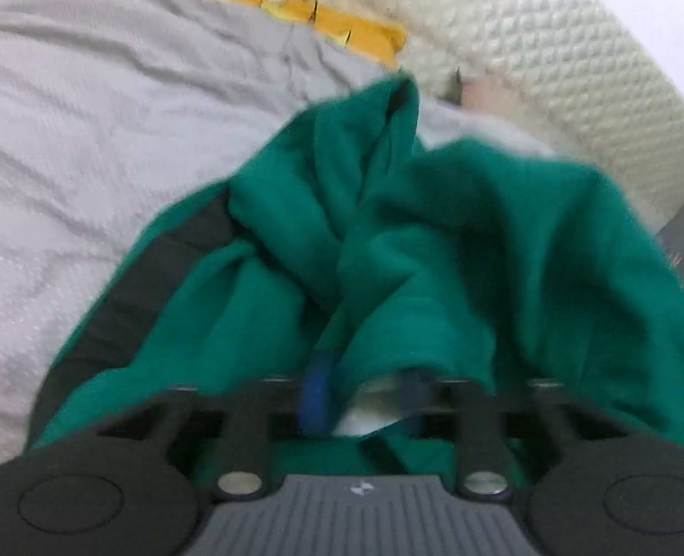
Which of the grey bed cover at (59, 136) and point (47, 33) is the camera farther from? point (47, 33)
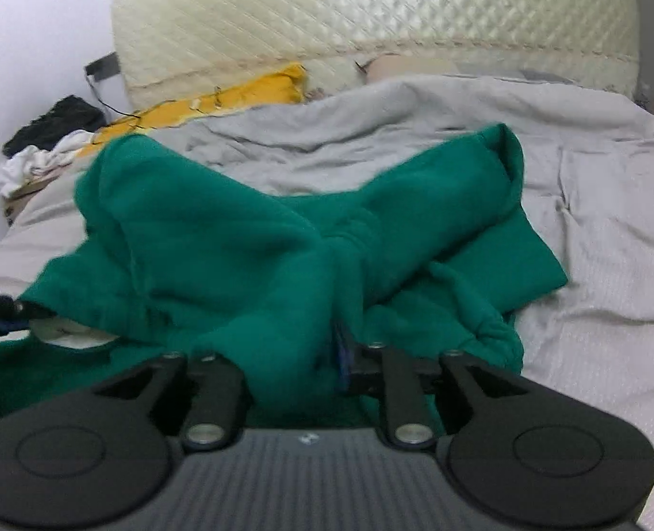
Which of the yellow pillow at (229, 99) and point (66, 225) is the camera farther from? the yellow pillow at (229, 99)
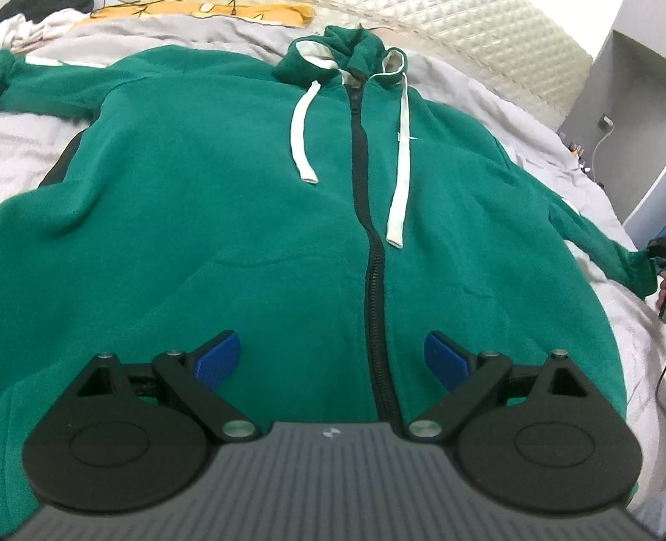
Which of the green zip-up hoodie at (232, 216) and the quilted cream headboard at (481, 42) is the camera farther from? the quilted cream headboard
